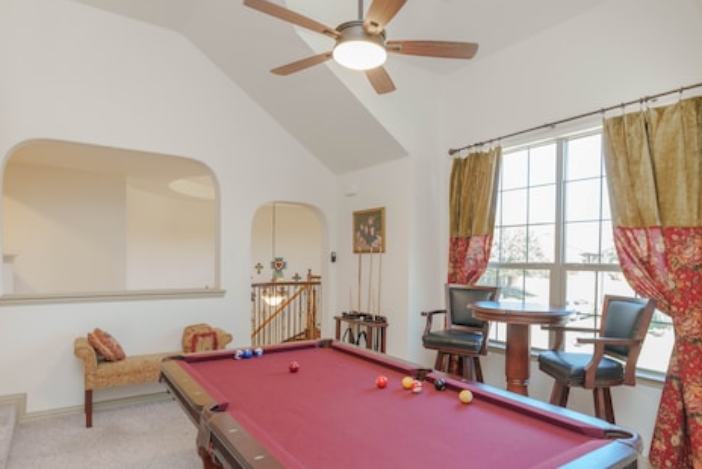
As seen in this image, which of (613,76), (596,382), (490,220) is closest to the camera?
(596,382)

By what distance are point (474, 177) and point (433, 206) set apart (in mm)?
594

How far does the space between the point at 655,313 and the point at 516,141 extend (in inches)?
70.9

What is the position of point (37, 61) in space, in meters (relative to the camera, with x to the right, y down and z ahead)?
(-2.64, -1.44, 3.87)

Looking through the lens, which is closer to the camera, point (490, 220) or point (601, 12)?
point (601, 12)

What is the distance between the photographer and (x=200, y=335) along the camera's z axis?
395 cm

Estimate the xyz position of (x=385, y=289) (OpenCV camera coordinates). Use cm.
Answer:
(38, 62, 477)

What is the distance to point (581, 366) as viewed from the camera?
106 inches

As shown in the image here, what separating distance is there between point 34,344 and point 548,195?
4.56m

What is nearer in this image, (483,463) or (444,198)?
(483,463)

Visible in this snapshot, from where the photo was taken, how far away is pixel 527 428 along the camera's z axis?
62.5 inches

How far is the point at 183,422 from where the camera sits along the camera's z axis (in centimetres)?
359

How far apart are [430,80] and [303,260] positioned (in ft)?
20.2

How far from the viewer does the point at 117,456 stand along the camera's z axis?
2951 mm

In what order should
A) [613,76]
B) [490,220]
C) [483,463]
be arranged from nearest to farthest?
[483,463], [613,76], [490,220]

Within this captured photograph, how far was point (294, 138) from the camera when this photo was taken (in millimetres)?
5212

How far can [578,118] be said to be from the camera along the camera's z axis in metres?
3.45

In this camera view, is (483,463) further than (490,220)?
No

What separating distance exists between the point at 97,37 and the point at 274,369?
3.59 metres

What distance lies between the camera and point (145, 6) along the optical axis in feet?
13.6

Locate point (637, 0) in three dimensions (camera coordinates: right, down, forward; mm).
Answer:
(2019, -1631, 3167)

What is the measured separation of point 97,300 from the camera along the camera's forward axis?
4.01 meters

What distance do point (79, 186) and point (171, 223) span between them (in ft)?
6.58
